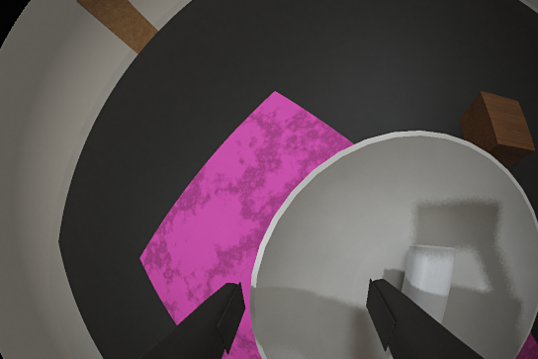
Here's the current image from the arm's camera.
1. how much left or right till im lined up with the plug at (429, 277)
2.5 in right.
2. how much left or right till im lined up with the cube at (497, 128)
4.7 in right.
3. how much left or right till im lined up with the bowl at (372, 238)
1.7 in right.
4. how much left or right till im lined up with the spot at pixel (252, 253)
1.5 in left.
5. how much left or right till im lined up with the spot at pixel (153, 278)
6.0 in left.
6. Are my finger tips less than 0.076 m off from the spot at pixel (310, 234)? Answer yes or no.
Yes
